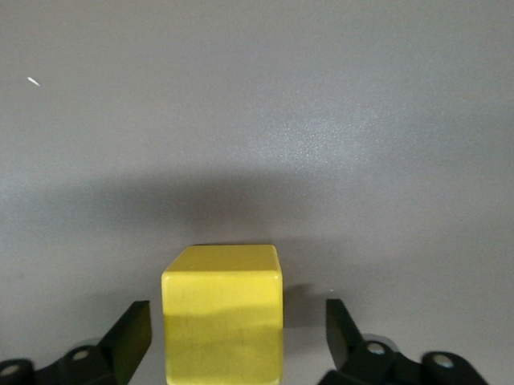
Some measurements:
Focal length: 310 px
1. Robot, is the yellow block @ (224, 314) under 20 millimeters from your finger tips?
no
